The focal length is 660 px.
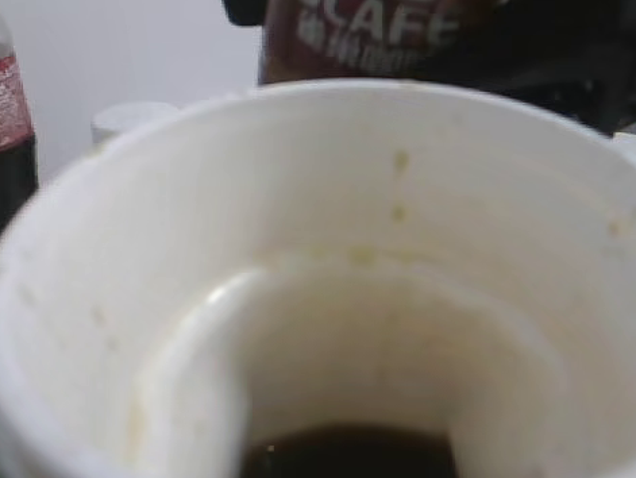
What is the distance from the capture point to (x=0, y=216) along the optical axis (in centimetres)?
36.9

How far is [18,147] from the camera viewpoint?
36.1cm

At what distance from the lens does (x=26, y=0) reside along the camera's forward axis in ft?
1.594

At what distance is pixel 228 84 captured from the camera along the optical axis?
707mm

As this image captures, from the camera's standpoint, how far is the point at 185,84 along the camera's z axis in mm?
650

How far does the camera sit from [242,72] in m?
0.722

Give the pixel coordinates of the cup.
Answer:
[353, 319]

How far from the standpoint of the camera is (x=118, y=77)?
1.893 feet

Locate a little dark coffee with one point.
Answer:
(351,471)
